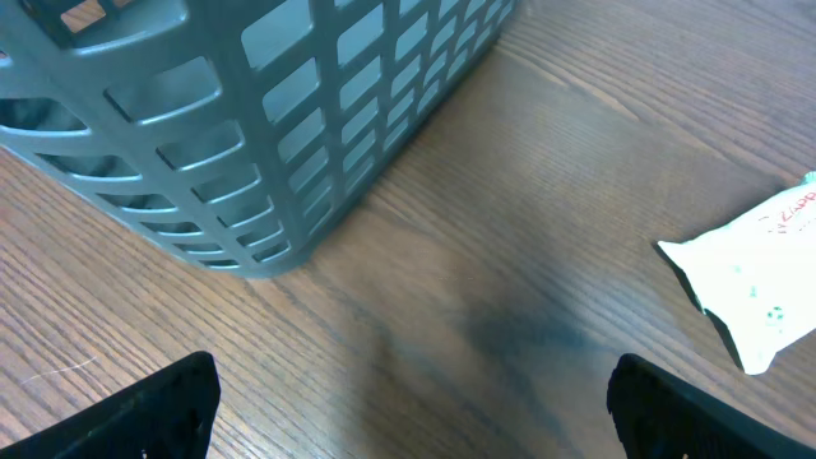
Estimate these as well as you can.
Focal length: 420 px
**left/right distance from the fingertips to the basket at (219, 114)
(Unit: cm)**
Should be 5.2 cm to the left.

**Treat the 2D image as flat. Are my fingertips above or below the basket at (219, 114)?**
The fingertips appear below the basket at (219, 114) in the 2D image.

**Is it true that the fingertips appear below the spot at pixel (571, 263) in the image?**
Yes.

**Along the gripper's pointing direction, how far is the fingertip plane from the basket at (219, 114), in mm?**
That'd be 46 mm.

